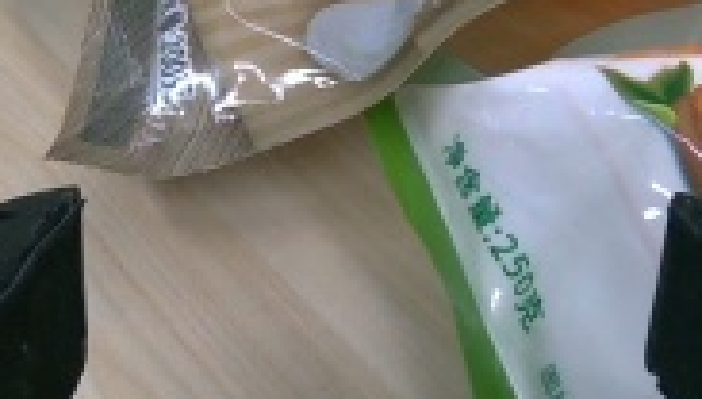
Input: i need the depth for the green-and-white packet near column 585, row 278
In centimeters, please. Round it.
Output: 13
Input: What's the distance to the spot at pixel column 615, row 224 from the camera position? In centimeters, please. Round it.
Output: 13
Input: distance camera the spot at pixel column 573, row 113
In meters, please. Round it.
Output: 0.14
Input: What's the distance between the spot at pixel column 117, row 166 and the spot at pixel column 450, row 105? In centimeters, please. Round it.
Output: 7
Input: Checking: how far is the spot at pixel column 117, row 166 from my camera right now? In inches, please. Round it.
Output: 7
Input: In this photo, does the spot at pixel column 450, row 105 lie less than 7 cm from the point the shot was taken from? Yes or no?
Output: no
